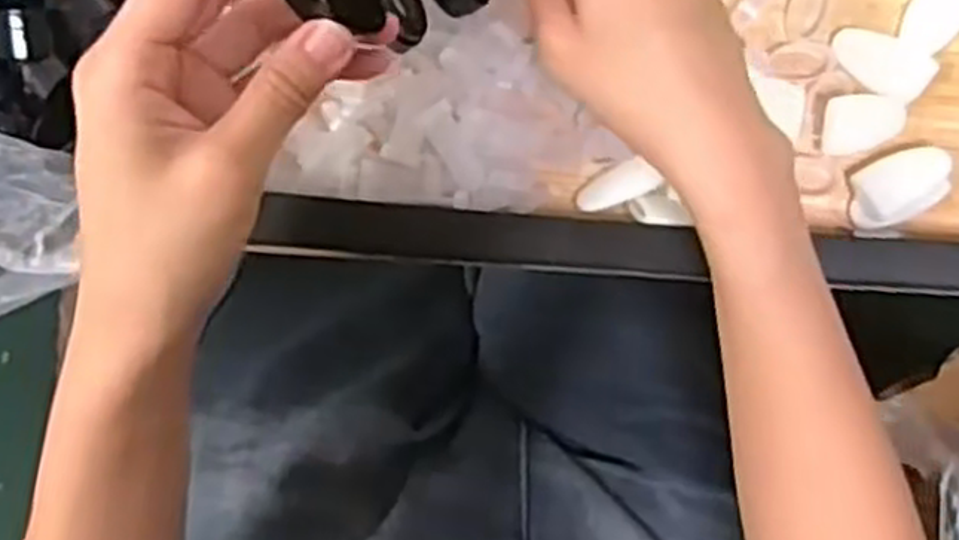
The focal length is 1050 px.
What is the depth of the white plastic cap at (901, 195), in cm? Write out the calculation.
Opposite edges: (849, 215), (953, 159)
Physical size ≈ 5.2 cm
Size in pixels = √((953 - 849)² + (215 - 159)²) = 118 px
Distance = focal length × physical size / size in pixels = 1050 × 5.2 / 118 = 46.3 cm
